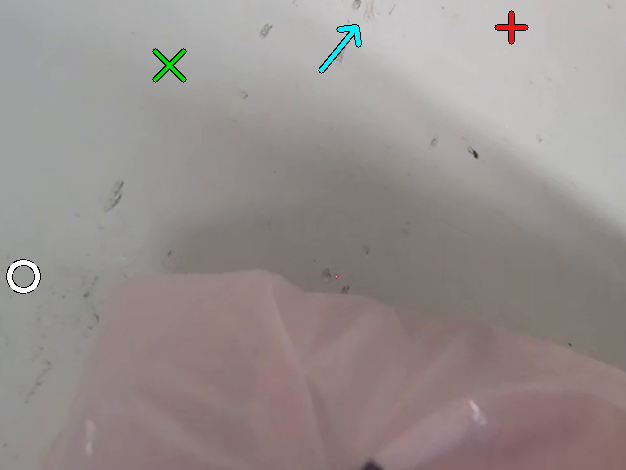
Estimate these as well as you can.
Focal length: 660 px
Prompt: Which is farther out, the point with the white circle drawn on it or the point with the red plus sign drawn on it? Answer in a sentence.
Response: My answer is the point with the red plus sign drawn on it.

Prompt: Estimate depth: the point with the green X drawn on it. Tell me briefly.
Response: Looks like 28.7 cm.

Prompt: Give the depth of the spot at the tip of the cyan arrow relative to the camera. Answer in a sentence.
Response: It's roughly 33.7 cm from the lens.

